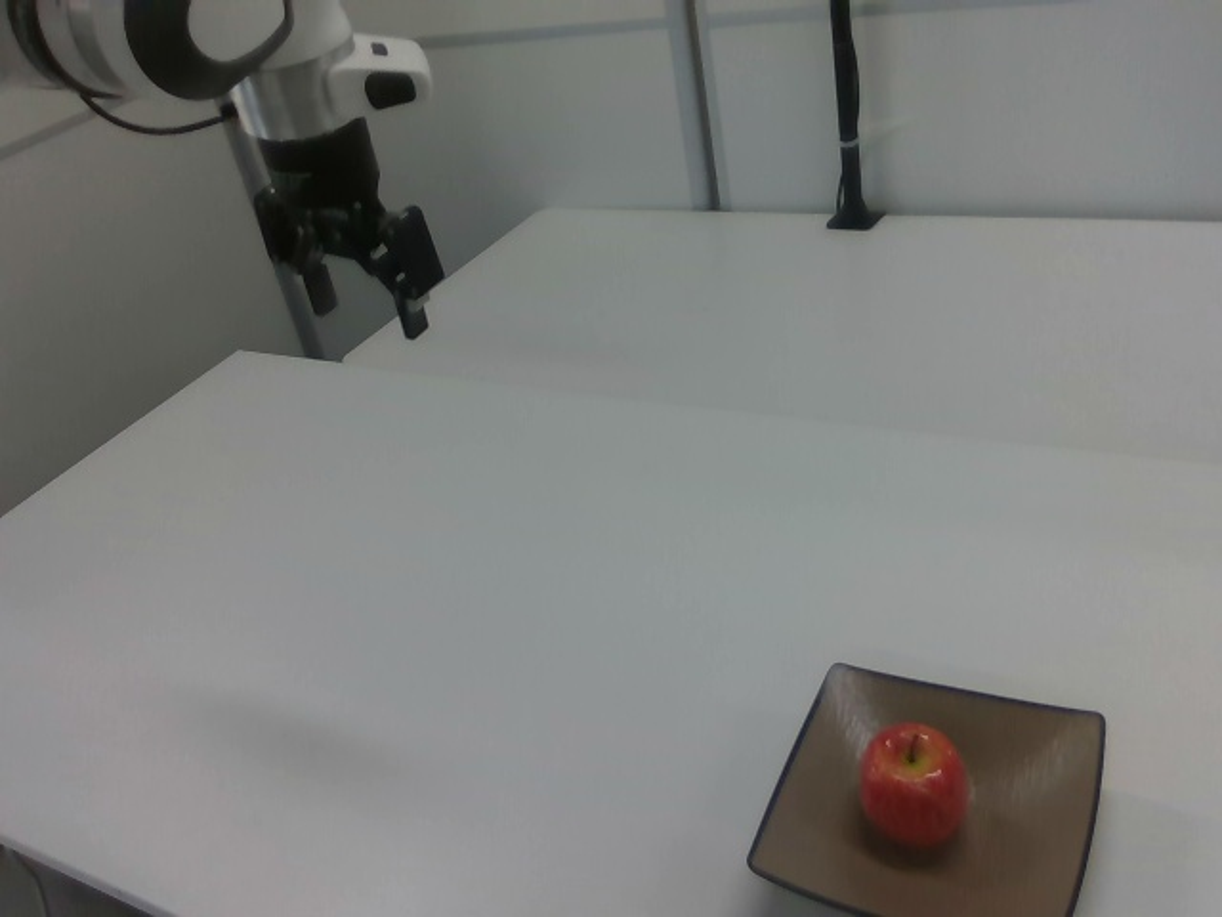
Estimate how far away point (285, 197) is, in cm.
80.4
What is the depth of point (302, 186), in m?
0.790
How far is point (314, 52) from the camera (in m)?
0.735
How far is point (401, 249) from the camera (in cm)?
81.3
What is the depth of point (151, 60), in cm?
63.9
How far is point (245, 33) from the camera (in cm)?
66.6
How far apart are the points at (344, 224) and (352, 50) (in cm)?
12.3
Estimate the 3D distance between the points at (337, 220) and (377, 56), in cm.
12.2
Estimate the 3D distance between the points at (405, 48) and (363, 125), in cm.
5.9
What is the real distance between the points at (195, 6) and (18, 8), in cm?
11.5
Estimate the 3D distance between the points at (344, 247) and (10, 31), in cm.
24.5
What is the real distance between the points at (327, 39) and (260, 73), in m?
0.048
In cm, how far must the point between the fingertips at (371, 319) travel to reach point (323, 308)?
4.4
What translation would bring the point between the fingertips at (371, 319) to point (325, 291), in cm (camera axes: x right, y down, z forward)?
-3.8, -2.4, 1.1
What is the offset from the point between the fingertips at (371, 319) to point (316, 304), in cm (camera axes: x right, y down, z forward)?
-4.5, -1.3, 0.6
